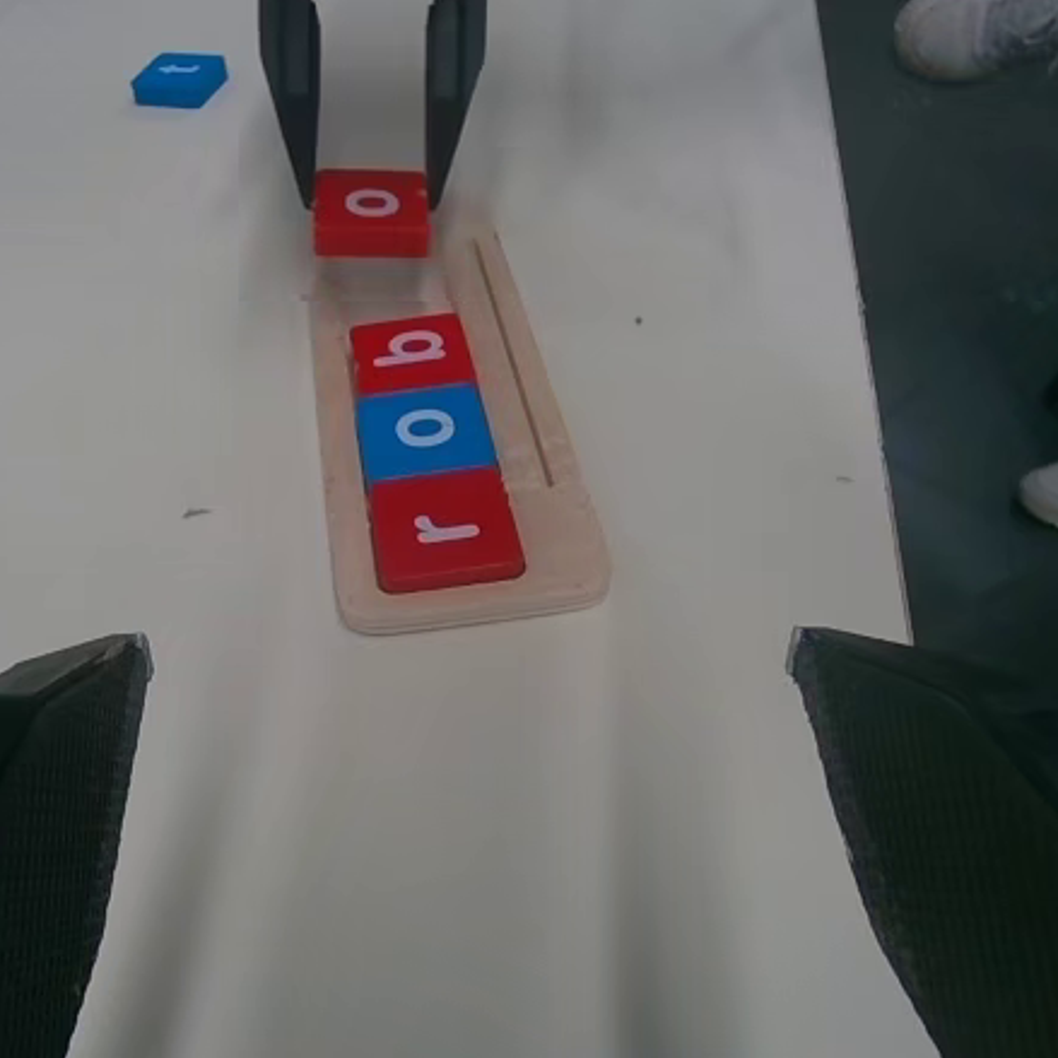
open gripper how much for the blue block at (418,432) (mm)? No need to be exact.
Approximately 30 millimeters.

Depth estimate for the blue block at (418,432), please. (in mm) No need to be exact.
About 230 millimeters from the camera.

